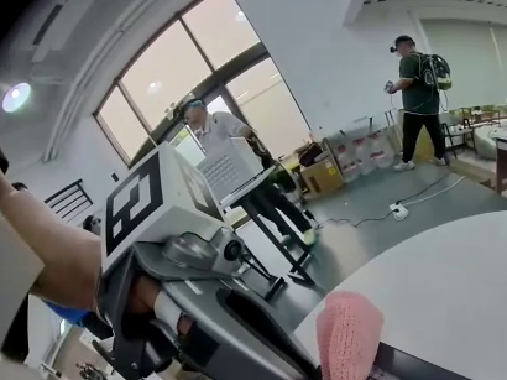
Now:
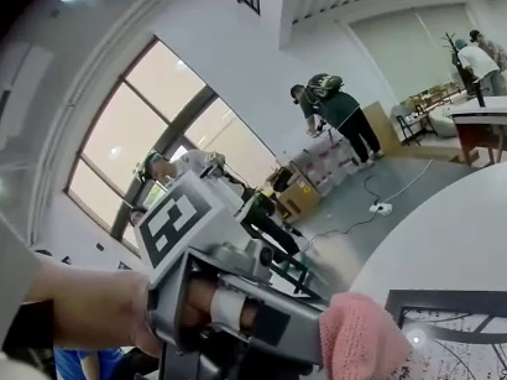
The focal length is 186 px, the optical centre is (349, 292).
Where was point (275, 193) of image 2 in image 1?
[299, 166]
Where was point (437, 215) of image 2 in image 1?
[436, 249]
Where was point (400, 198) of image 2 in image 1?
[419, 206]
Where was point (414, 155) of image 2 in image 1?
[447, 167]
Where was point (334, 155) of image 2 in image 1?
[369, 144]
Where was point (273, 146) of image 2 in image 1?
[311, 119]
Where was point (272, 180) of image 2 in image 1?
[300, 152]
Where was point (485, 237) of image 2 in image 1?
[478, 293]
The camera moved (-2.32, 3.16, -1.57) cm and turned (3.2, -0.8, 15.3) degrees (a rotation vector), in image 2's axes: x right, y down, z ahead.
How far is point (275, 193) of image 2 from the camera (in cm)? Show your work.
Same point in image 1: (299, 166)
Lens distortion: too large to triangulate
Estimated depth ≈ 269.5 cm
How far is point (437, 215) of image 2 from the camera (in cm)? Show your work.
Same point in image 1: (436, 249)
Lens distortion: too large to triangulate
Estimated depth ≈ 19.5 cm
